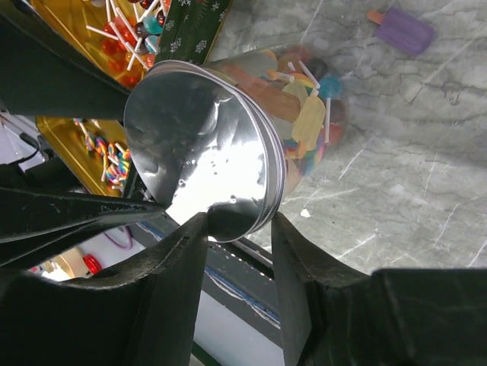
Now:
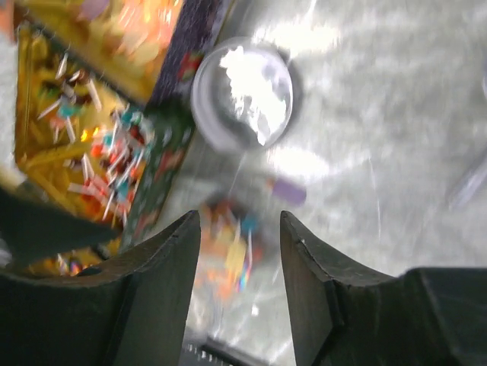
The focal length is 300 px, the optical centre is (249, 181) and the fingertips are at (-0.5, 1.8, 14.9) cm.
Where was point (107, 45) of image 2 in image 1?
out of view
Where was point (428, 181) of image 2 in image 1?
out of view
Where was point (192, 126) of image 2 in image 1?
out of view
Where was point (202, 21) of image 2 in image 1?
out of view
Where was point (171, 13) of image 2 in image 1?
out of view
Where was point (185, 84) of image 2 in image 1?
out of view
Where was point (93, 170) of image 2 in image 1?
[117, 6]
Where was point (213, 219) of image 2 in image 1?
[280, 66]
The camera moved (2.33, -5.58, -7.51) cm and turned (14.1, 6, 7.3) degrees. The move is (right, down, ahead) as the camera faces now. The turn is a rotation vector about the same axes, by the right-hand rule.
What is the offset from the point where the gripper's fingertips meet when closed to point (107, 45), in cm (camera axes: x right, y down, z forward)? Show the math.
In image 1: out of view, so can't triangulate
Estimated depth: about 26.6 cm
Right of the camera: about -12.7 cm
Down from the camera: about -12.2 cm
Offset = (right, down, depth) - fingertips = (-12.7, -12.2, 26.6) - (-0.5, 1.8, 14.9) = (-12.2, -14.0, 11.7) cm
Would closing now pinch that exact spot? no
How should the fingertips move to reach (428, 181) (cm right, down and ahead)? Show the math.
In image 1: out of view, so can't triangulate
Estimated depth: about 20.4 cm
Right of the camera = (x - centre x) * depth / focal length = (428 - 249) * 20.4 / 300 = 12.2 cm
Down from the camera = (y - centre y) * depth / focal length = (181 - 181) * 20.4 / 300 = 0.0 cm
Offset = (right, down, depth) - fingertips = (12.2, 0.0, 20.4) - (-0.5, 1.8, 14.9) = (12.7, -1.8, 5.5) cm
Would closing now pinch that exact spot? no
